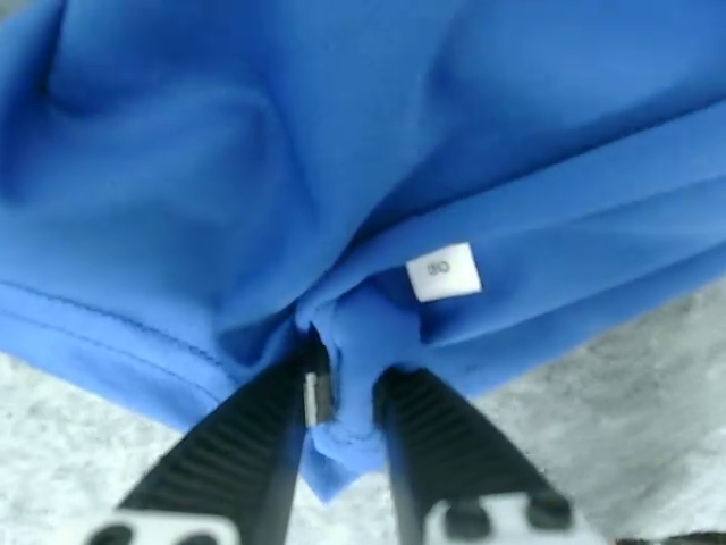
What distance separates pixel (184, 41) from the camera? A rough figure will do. 9 centimetres
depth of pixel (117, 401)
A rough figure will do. 12 centimetres
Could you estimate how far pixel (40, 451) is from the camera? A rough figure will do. 14 centimetres
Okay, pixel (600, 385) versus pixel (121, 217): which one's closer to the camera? Pixel (121, 217)
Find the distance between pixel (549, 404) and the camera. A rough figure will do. 15 centimetres
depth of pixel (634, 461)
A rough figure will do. 17 centimetres
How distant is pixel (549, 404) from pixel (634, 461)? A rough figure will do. 5 centimetres
